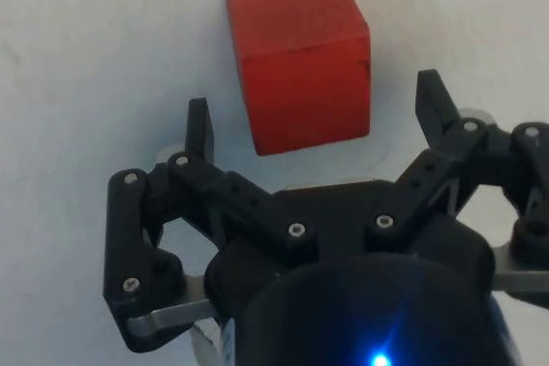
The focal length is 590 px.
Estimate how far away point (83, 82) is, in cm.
26.7
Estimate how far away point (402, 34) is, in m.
0.27
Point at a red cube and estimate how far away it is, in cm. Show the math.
Position in the image: (300, 33)
Edges: (240, 76), (368, 51)
Size in the image = √((368 - 240)² + (76 - 51)²) = 130 px
Physical size ≈ 4.8 cm
Distance = focal length · physical size / size in the image = 590 · 4.8 / 130 = 21.8 cm
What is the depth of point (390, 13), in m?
0.27
